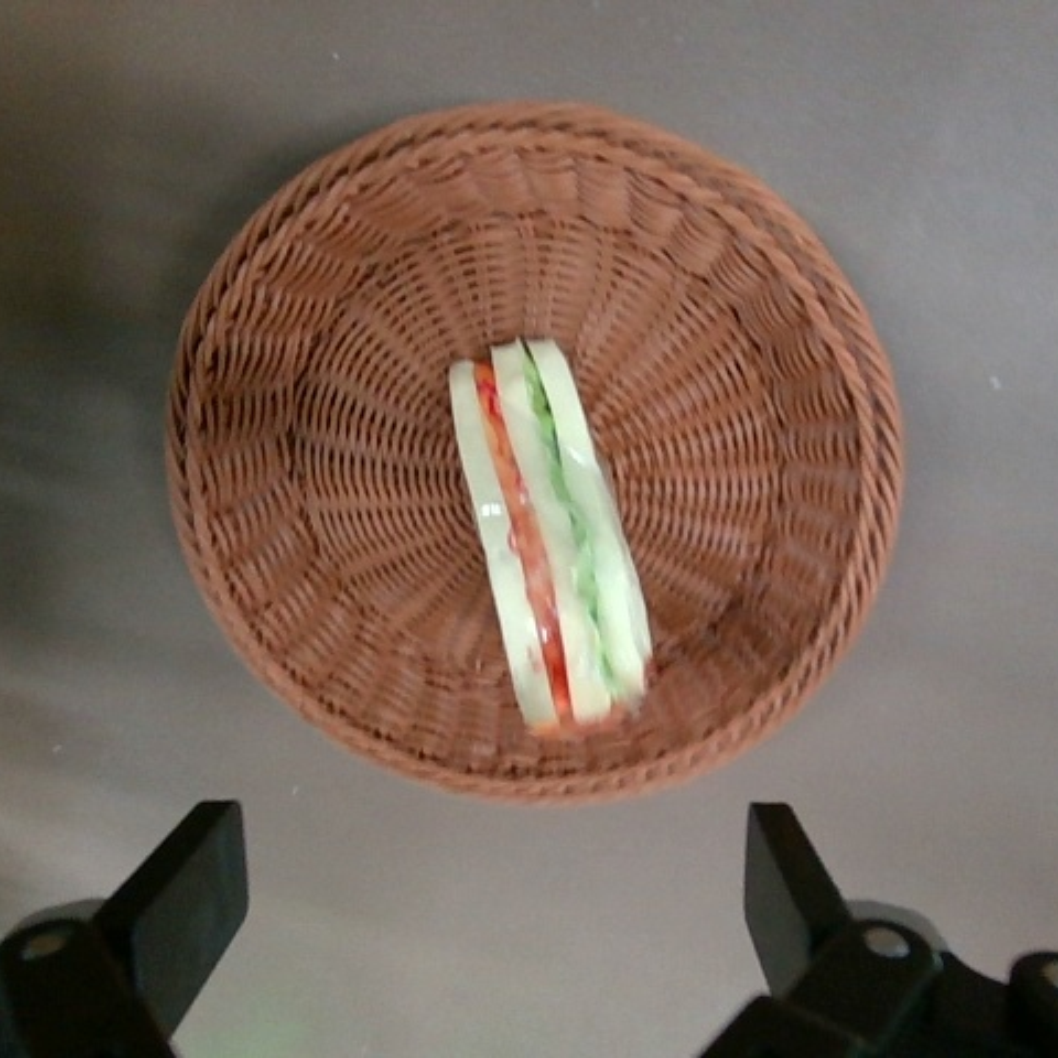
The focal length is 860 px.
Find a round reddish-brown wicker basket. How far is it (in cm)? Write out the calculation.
Position in the image: (298, 333)
Opposite edges: (168, 451), (900, 451)
Span in the image = 900 - 168 = 732 px
Physical span ~ 28.6 cm
Depth = focal length * physical span / span in the image = 860 * 28.6 / 732 = 33.6 cm
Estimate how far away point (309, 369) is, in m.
0.37
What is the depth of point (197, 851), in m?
0.13
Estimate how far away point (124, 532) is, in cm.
41.6
